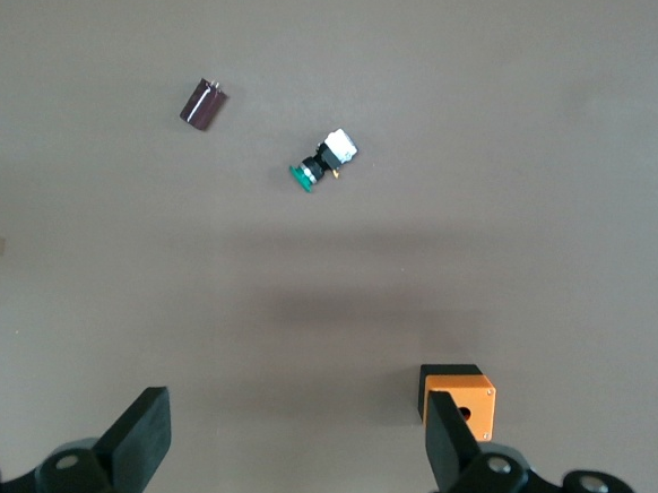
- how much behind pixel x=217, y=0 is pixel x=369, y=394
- 0.097 m
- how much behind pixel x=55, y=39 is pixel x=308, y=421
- 0.098 m
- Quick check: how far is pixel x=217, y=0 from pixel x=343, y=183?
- 0.252 m
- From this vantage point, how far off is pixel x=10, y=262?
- 0.546 m
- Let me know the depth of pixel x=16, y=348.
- 0.568 m
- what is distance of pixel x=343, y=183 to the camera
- 0.532 m
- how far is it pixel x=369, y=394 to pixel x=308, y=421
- 0.091 m
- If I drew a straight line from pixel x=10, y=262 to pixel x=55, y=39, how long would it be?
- 0.278 m
